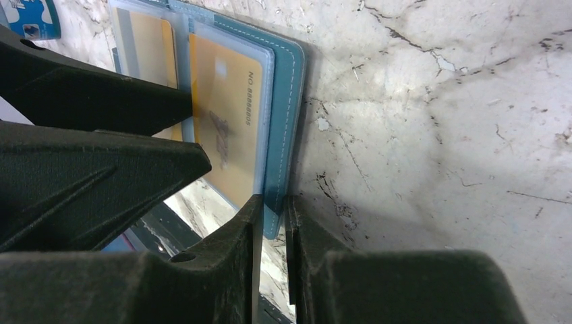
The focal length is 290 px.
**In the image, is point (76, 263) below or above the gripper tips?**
below

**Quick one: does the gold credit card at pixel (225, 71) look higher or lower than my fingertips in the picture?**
higher

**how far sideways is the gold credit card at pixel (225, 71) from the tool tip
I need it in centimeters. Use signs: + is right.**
-2.2

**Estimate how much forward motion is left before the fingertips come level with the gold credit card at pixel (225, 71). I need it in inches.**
1.6

